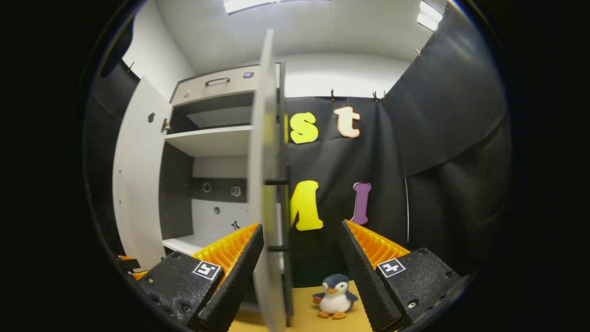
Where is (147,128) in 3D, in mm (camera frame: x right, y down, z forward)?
(-600, -157, 522)

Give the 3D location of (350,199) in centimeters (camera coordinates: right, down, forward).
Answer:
(34.6, 24.2, 106.4)

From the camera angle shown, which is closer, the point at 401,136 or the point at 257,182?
the point at 257,182

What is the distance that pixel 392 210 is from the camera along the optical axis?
1.080m

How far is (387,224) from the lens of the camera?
105.5 cm

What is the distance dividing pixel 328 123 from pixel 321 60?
1596 mm

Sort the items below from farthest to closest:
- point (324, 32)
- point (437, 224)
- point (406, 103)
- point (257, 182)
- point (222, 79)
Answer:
1. point (324, 32)
2. point (406, 103)
3. point (437, 224)
4. point (222, 79)
5. point (257, 182)

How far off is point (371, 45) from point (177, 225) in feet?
11.172

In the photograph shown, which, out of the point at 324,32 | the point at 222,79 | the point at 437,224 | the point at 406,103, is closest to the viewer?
the point at 222,79

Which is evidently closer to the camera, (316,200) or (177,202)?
(177,202)

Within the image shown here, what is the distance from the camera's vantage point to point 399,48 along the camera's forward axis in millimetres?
1983

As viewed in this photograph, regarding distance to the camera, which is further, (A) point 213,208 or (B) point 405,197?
(B) point 405,197

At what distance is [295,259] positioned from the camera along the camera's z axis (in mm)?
939

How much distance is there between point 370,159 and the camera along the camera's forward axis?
1165 mm

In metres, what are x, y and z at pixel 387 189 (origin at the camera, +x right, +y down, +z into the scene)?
(0.637, 0.189, 1.116)

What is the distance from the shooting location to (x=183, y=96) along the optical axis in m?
0.651

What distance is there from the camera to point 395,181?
1130mm

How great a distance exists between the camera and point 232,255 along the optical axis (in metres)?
0.101

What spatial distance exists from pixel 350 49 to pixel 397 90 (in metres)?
1.828

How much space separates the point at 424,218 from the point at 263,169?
120.6cm

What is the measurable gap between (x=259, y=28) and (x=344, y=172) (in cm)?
250.6

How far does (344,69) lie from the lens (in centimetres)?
202.5

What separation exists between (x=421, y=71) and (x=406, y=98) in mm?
284
